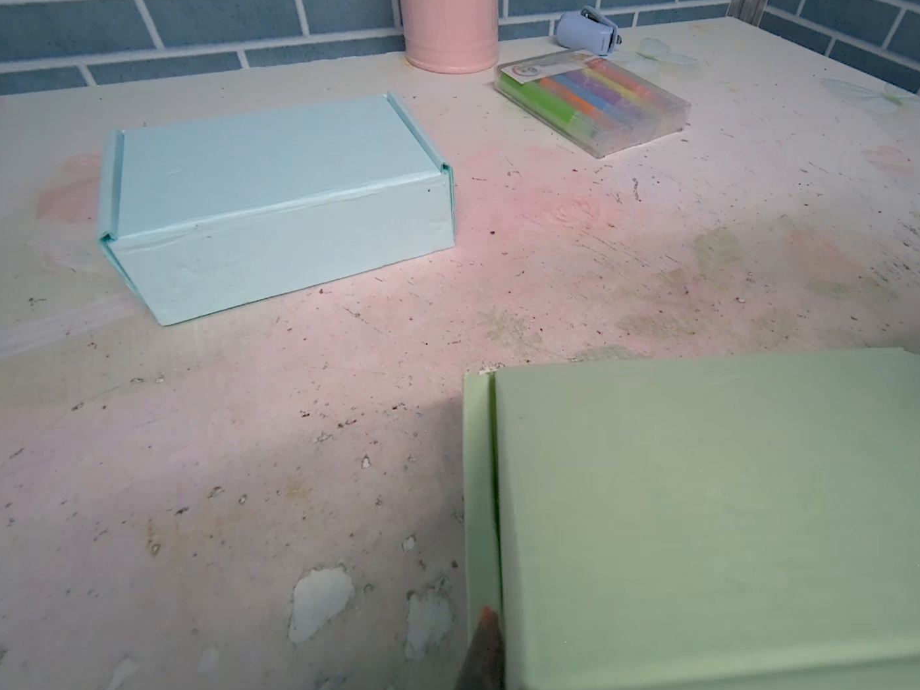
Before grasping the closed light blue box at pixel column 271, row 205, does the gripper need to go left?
yes

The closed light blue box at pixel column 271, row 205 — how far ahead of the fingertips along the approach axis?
I'd say 0.154 metres.

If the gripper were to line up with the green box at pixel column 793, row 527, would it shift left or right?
Right, that's it.

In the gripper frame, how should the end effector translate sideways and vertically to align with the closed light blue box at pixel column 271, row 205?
You'd move 0.110 metres left and 0.062 metres up.

